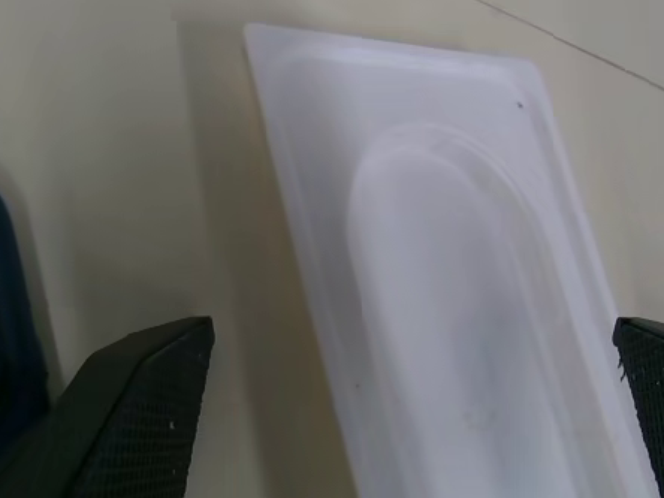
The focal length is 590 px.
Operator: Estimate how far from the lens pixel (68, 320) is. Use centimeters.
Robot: 9.4 cm.
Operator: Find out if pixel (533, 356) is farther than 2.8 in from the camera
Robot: Yes.
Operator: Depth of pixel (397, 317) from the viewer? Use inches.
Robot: 4.9 in.
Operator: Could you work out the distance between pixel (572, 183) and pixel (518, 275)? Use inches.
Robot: 1.5 in.
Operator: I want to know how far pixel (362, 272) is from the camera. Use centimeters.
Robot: 12.2 cm.
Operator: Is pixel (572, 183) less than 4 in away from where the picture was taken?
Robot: No.
